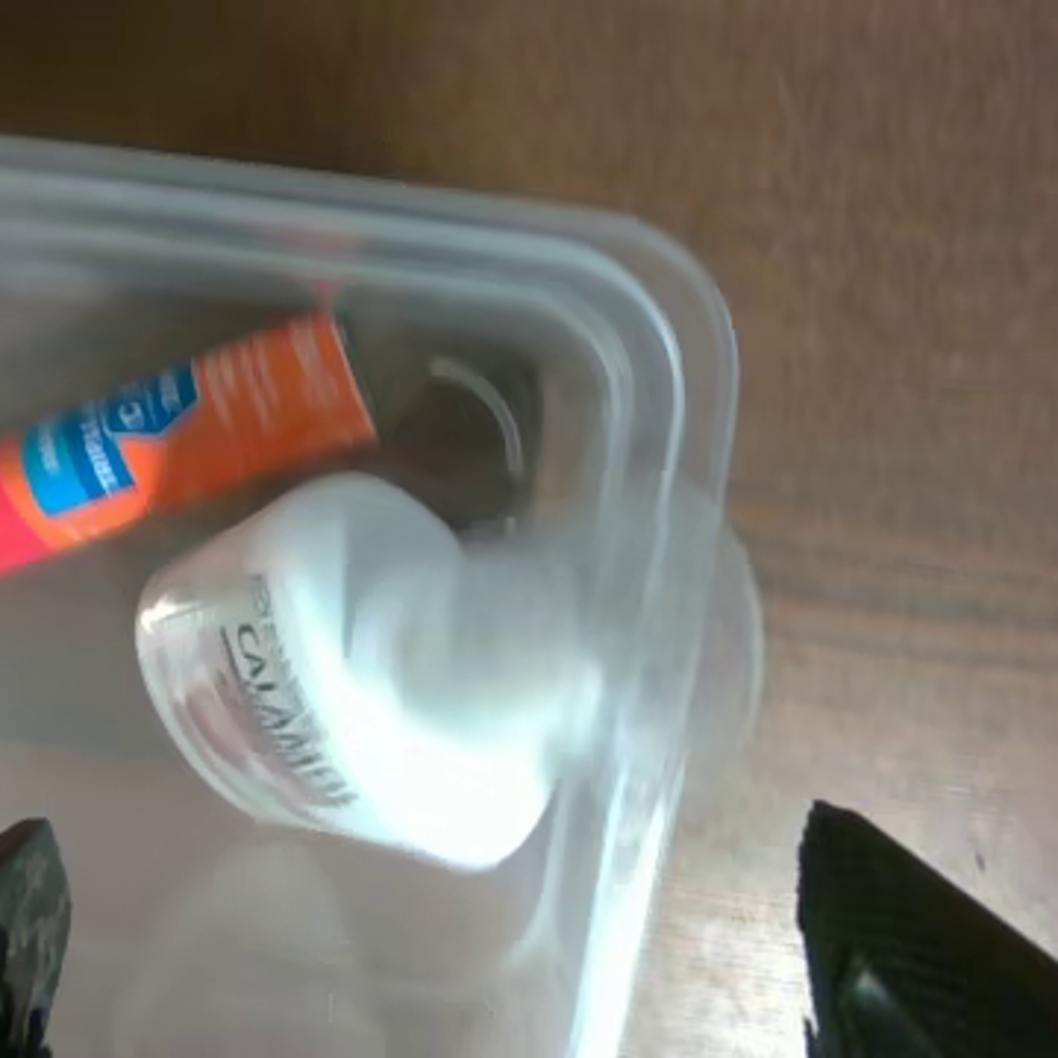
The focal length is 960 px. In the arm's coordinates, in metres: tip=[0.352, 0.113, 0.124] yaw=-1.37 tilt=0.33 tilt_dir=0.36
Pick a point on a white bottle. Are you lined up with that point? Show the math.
White bottle: pixel (374, 671)
Going straight down, the gripper lands at: (418, 685)
Gap right in the image ≈ -0.008 m
Gap up in the image ≈ 0.003 m
Image right, in the arm's axes = (cos(yaw), sin(yaw)) = (cos(-1.37), sin(-1.37)) = (0.199, -0.980)
Image up, in the arm's axes = (-sin(yaw), cos(yaw)) = (0.980, 0.199)
Move = gap right × image right + gap up × image up = -0.008 × (0.199, -0.980) + 0.003 × (0.980, 0.199) = (0.001, 0.008) m
Target = tip + move = (0.352, 0.113) + (0.001, 0.008) = (0.353, 0.121) m
Length of the move = √(0.001² + 0.008²) = 0.008 m
Lined up (within 0.02 m)? 0.008 < 0.02, so yes
